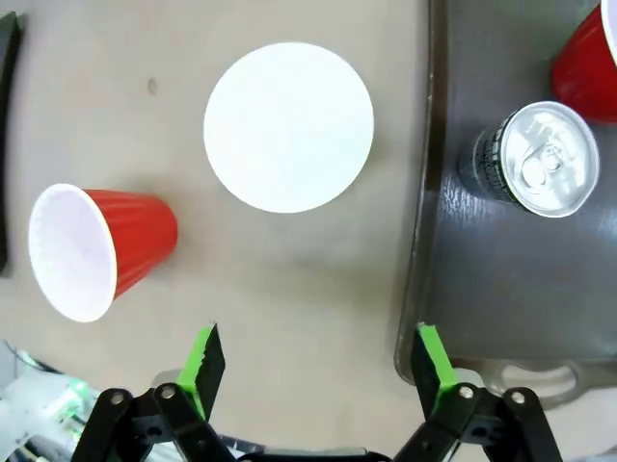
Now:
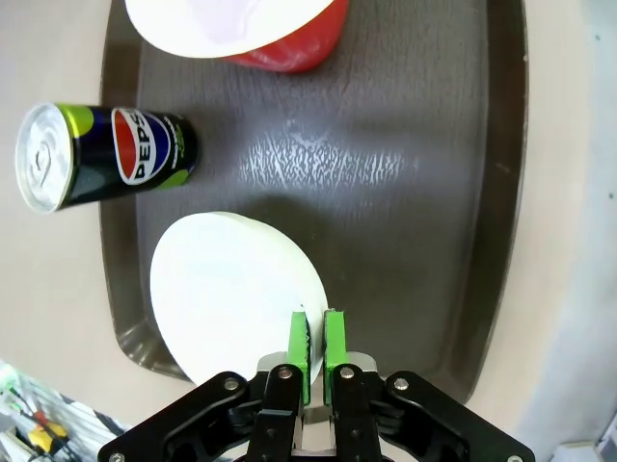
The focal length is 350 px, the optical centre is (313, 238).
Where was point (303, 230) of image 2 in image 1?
[581, 245]
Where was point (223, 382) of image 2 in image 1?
on the gripper
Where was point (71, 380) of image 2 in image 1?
[246, 416]
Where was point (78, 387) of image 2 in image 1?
[255, 423]
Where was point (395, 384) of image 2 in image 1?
on the gripper
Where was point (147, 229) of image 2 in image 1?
[446, 240]
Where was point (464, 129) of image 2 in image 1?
out of view
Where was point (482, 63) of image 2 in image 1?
out of view
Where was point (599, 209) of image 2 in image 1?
out of view
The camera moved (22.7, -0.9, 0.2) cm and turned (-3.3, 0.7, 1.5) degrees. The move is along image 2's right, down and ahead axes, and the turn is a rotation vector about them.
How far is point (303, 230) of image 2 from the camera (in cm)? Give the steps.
Same point in image 1: (581, 245)
Lens distortion: too large to triangulate
Depth by eye ≈ 23.2 cm
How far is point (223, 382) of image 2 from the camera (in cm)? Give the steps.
Same point in image 1: it moves with the camera, so can't triangulate
Depth by eye ≈ 10.1 cm
